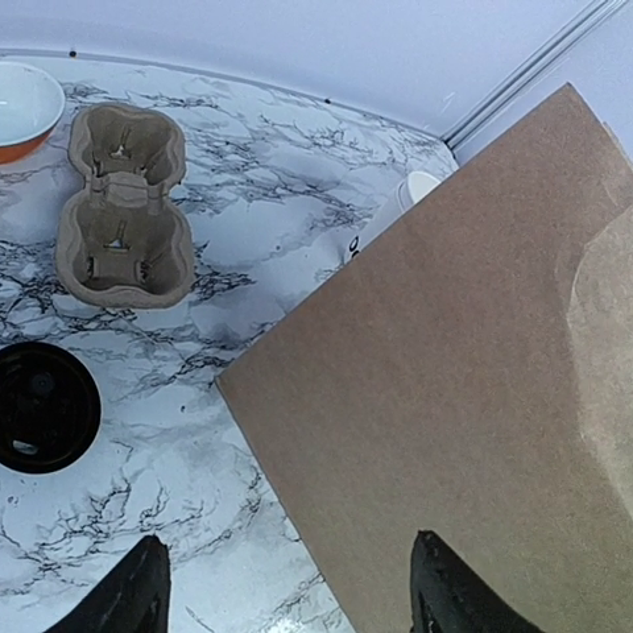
end effector to the black lid axial (millimetres)	158
lateral move to align with the orange bowl at (0, 108) (millimetres)	264 left
the orange bowl at (0, 108) depth along approach from fingertips (millimetres)	311
Wrist-cam up/down from the tool axis toward the orange bowl at (0, 108)	up
the black lid horizontal side vs hand	left
